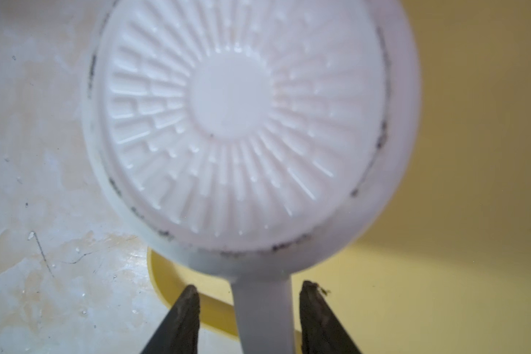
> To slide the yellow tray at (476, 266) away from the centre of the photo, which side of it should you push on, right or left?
left
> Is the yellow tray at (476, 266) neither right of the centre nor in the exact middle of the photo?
no
